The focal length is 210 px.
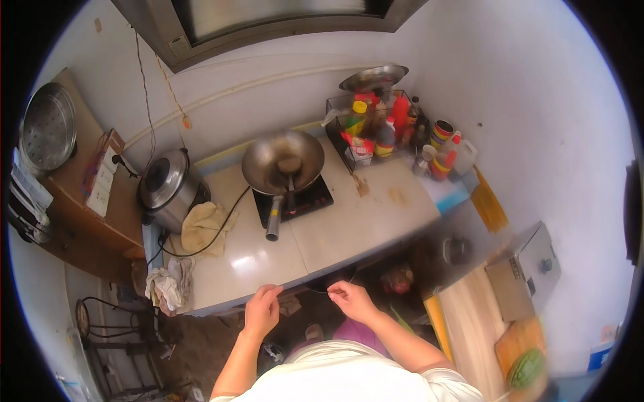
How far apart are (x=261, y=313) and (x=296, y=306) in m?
0.932

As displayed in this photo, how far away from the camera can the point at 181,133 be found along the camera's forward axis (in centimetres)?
72.6

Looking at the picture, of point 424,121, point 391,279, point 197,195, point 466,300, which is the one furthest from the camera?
point 391,279

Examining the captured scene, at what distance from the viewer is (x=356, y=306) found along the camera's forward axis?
0.383 meters

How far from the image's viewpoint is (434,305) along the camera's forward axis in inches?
21.83

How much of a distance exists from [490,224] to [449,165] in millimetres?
367

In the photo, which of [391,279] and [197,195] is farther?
[391,279]

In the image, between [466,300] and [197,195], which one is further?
[197,195]

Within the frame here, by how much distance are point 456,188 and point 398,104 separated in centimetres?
47.7

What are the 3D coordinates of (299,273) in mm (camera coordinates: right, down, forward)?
(-86, 207, 681)

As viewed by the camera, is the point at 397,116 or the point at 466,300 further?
the point at 397,116

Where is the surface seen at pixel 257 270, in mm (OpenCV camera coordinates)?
(-238, 204, 680)

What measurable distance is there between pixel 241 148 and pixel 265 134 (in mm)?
141

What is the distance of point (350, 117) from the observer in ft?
2.504

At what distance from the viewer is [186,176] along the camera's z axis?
60.6 cm

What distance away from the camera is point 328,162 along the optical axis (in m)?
0.887

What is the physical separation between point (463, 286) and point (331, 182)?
2.148 ft

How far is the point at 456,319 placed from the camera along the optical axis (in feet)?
1.682

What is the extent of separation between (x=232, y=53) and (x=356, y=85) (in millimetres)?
548

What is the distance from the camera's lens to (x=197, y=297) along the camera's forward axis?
0.612 metres

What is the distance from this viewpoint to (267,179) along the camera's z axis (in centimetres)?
79.9

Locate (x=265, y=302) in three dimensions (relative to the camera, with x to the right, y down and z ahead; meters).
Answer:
(-0.119, 0.178, 0.371)

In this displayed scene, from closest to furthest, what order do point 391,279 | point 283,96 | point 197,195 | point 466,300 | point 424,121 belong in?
point 466,300, point 197,195, point 283,96, point 424,121, point 391,279
